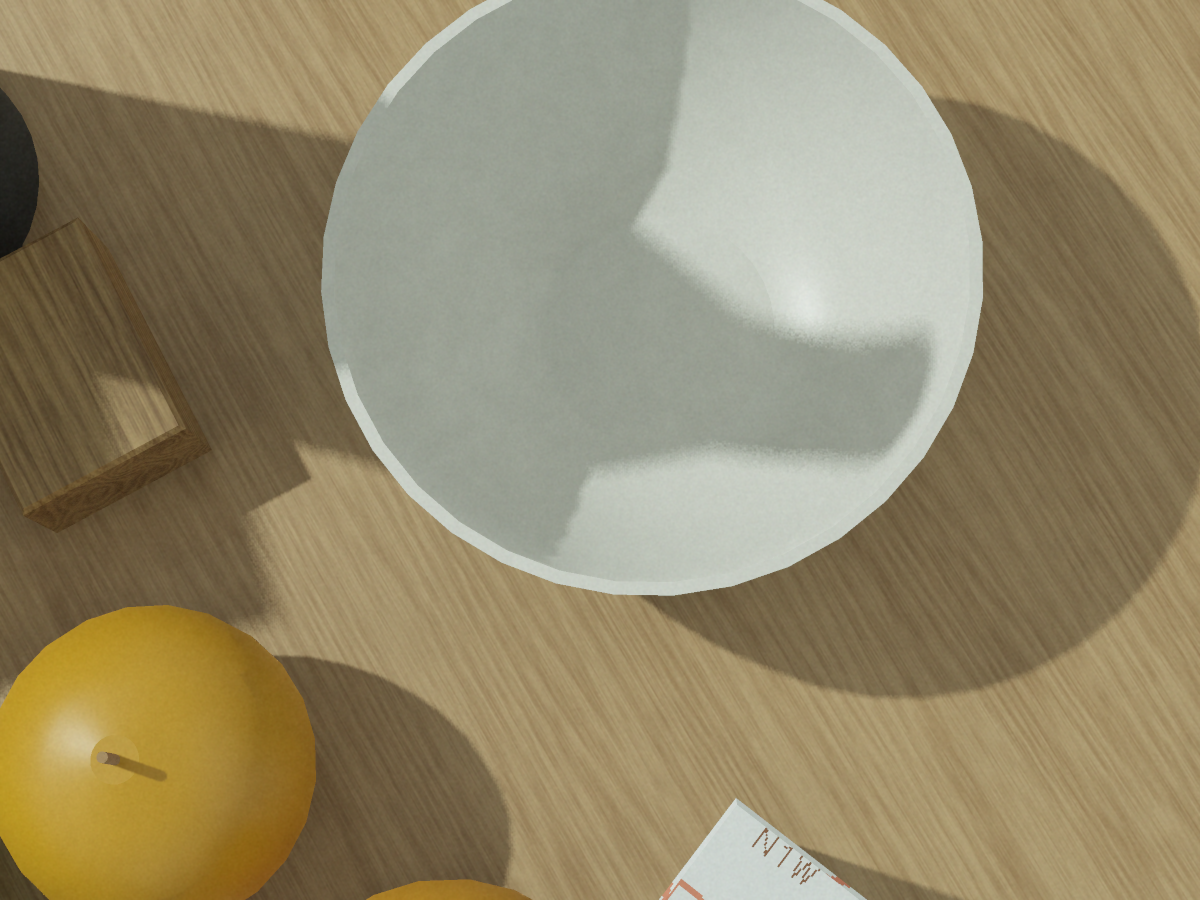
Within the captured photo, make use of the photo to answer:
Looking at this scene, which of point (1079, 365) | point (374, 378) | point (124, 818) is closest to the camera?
point (124, 818)

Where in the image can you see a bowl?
[652,284]

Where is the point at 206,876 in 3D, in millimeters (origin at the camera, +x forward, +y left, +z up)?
(498, 88, -95)

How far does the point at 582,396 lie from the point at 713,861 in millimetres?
219

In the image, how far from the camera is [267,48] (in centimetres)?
59.3

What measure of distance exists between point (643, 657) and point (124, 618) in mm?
129

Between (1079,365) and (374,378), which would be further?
(1079,365)

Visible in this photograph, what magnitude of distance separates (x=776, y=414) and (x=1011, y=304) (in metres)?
0.07

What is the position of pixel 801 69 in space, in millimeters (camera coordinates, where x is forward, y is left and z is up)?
(544, -49, 93)

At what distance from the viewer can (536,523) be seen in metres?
0.54

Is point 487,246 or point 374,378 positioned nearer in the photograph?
point 374,378

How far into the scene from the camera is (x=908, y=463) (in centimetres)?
49.9

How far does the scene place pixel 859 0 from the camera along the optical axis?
1.927ft

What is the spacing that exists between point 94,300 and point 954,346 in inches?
8.28

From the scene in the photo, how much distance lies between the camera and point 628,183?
57.5cm

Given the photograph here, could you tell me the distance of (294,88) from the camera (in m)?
0.59

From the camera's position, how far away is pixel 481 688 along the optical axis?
55.9 cm

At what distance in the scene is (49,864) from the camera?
49.7 cm
